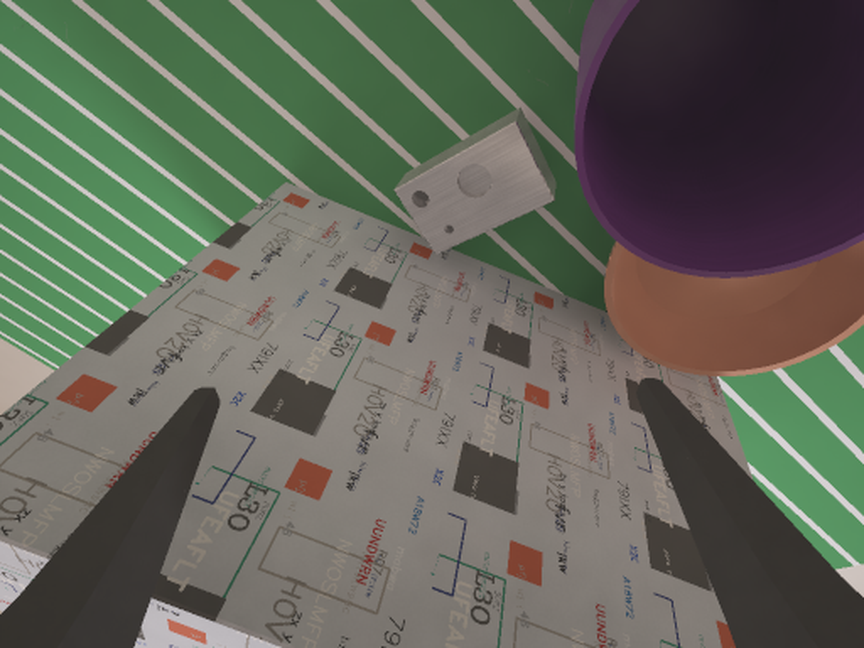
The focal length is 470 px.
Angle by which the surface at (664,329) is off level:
56 deg
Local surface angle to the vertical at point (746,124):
2 deg
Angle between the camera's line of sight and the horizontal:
50 deg
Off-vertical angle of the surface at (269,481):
0 deg
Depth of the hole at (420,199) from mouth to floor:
0.008 meters
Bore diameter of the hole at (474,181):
0.015 meters
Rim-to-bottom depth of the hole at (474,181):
0.004 meters
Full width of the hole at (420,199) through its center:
0.008 meters
